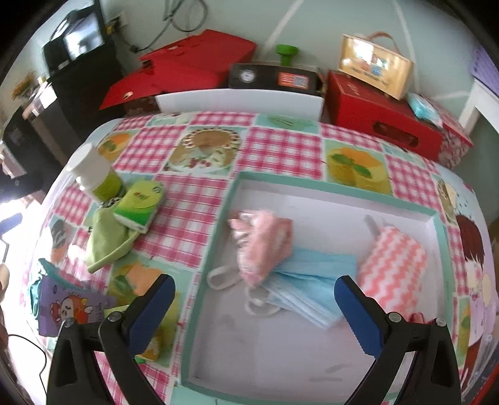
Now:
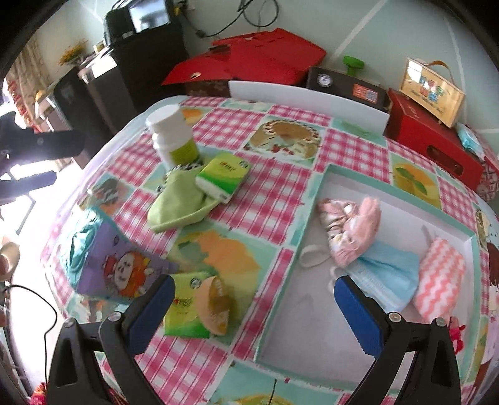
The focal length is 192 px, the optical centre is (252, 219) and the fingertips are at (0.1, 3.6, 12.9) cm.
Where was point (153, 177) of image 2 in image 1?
[90, 213]
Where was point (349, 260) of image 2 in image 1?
[256, 281]
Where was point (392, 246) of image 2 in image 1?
[320, 252]
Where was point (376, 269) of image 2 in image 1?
[299, 282]
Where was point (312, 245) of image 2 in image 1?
[221, 266]
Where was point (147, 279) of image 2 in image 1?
[89, 317]
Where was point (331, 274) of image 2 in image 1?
[246, 294]
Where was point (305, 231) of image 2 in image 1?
[211, 254]
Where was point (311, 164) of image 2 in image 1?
[227, 173]
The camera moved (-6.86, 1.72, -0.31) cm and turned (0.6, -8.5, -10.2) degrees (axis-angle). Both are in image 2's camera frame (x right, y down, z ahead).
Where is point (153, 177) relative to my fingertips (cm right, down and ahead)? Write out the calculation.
Same point in image 1: (90, 213)
Lens distortion: too large to triangulate
Depth ~ 28.1 cm
Right of the camera ~ -16.4 cm
Down from the camera ~ -7.0 cm
From the fingertips = (right, down, depth) - fingertips = (-16.4, -7.0, 28.1) - (0.1, 3.6, 12.9) = (-16.5, -10.6, 15.2) cm
Is that point where the fingertips would close? no
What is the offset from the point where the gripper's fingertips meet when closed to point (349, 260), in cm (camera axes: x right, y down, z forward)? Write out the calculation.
Same point in image 1: (256, 281)
Lens distortion: too large to triangulate
Depth ~ 15.1 cm
Right of the camera ~ 8.5 cm
Down from the camera ~ 3.6 cm
From the fingertips = (right, down, depth) - fingertips = (8.5, 3.6, 15.1) - (0.1, 3.6, 12.9) = (8.4, 0.0, 2.2) cm
Is that point where the fingertips would close? no
